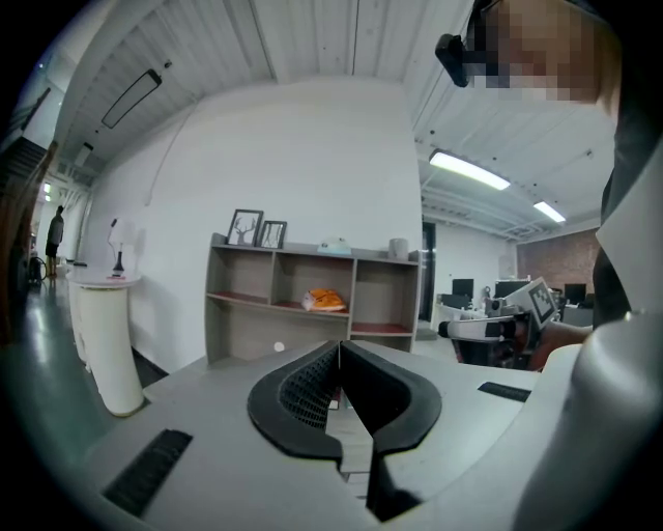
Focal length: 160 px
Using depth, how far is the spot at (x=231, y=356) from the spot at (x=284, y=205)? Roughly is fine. 82 cm
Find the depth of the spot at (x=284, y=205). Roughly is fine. 73 cm
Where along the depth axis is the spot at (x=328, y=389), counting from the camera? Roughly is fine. 9 cm
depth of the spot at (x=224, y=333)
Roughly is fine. 66 cm
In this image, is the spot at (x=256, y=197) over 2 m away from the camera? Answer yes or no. no
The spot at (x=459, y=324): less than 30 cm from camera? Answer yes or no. yes
